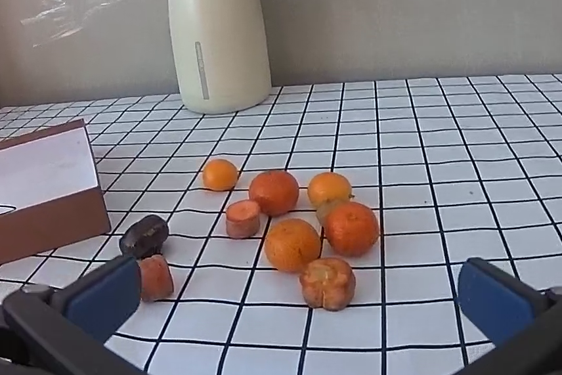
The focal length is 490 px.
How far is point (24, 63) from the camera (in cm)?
83.2
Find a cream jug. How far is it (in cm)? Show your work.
Position in the image: (219, 15)
Edge pixels: (168, 15), (261, 9)
Apparent span = √((261 − 168)² + (15 − 9)²) = 93 px
Actual span ≈ 12.8 cm
Depth = focal length × actual span ÷ apparent span = 490 × 12.8 ÷ 93 = 67.4 cm
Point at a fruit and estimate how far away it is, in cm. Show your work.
Position in the image: (293, 245)
Edge pixels: (269, 263), (312, 226)
Apparent span = √((312 − 269)² + (263 − 226)²) = 57 px
Actual span ≈ 4.0 cm
Depth = focal length × actual span ÷ apparent span = 490 × 4.0 ÷ 57 = 34.4 cm
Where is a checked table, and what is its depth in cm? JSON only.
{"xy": [544, 173], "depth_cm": 42.9}
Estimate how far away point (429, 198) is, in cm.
41.9
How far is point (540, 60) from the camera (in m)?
0.71
